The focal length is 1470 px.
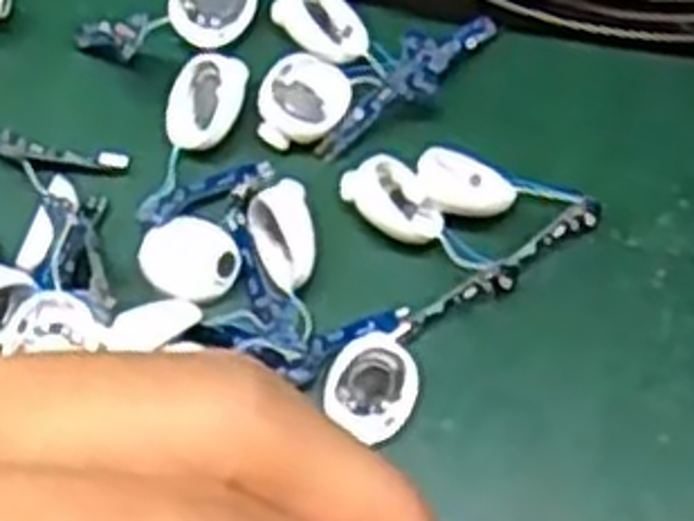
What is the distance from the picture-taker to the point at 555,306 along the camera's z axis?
0.27 m

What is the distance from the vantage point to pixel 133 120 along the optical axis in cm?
27.8

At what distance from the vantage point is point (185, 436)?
0.19 metres

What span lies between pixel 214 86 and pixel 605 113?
0.245ft

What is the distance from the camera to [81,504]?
0.17 meters

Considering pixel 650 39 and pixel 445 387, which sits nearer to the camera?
pixel 445 387

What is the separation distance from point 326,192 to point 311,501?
8.4 cm

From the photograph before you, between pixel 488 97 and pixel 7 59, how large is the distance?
0.308ft

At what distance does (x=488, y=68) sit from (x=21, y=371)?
13.0 centimetres

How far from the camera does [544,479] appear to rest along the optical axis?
0.839ft

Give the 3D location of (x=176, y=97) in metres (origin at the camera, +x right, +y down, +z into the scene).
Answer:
(-0.032, -0.031, 0.277)

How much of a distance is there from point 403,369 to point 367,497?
57mm

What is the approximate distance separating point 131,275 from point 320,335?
0.04 meters

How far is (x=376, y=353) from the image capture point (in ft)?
0.83

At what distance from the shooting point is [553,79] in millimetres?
283

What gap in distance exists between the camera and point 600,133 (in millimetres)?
279

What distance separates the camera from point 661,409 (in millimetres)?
261

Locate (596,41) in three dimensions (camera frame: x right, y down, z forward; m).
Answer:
(0.049, -0.043, 0.289)

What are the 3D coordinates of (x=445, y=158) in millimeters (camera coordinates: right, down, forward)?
(18, -19, 268)
